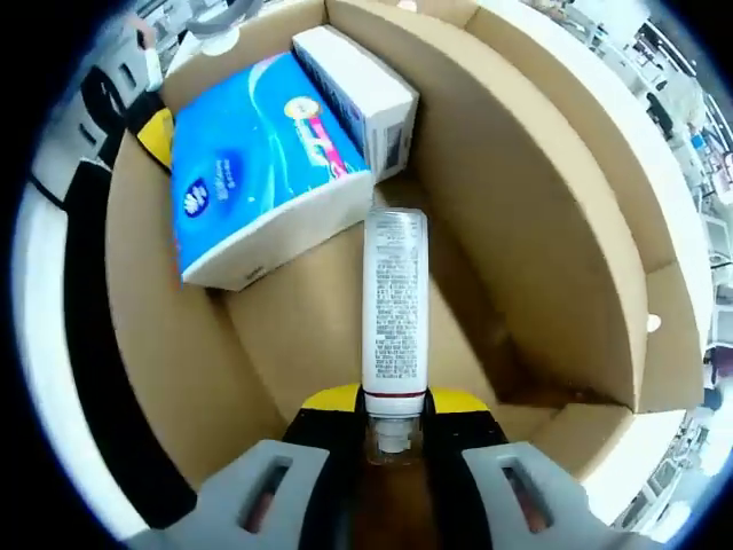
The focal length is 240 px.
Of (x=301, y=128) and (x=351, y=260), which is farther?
(x=351, y=260)

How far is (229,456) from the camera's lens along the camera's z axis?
2.50 inches

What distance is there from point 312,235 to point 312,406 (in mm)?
76

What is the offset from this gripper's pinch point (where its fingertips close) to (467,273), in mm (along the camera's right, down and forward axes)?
(37, -59, 2)

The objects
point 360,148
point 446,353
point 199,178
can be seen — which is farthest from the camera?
point 446,353

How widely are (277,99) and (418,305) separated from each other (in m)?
0.119

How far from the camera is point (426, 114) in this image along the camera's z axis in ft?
0.287

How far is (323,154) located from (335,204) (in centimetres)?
2.2

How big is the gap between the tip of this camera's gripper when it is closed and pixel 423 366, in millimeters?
45

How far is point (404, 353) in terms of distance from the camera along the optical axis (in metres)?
0.089

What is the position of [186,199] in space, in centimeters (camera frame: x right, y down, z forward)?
(-8.5, -3.4, 7.5)

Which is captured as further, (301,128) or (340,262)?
(340,262)

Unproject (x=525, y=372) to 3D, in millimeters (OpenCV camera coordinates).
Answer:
(86, 56, 120)

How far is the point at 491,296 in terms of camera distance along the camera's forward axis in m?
0.124

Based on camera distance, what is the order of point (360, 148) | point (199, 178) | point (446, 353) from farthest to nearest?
point (446, 353) > point (360, 148) > point (199, 178)

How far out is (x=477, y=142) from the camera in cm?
7.3

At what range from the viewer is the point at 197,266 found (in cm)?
7.4

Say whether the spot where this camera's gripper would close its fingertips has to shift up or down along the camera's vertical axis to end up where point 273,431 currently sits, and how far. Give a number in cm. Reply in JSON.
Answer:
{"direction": "down", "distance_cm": 2.6}

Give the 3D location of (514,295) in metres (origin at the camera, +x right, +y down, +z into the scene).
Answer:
(0.061, 0.007, 0.100)

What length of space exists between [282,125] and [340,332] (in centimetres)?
10.4

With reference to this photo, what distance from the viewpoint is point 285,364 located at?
118mm

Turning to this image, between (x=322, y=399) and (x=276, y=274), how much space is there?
7.5cm

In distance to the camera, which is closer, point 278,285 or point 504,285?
point 504,285

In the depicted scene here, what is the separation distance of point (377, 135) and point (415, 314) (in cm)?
7.7

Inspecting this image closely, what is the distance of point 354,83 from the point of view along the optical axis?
0.081 m

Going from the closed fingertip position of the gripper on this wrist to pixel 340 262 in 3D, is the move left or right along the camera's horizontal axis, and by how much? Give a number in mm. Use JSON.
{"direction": "left", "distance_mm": 34}

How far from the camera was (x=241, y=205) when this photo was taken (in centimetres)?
7.5
